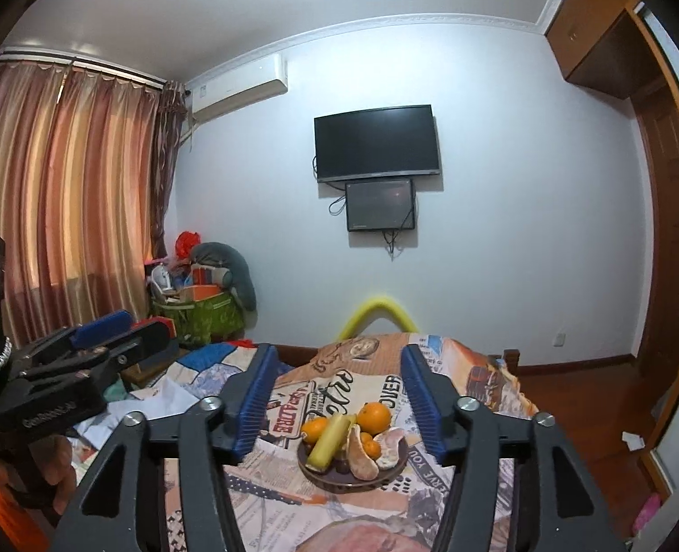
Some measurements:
the plate distance from lens - 0.4 m
farther item, the spot at pixel [548, 354] vs the oranges @ [374, 417] - The spot at pixel [548, 354]
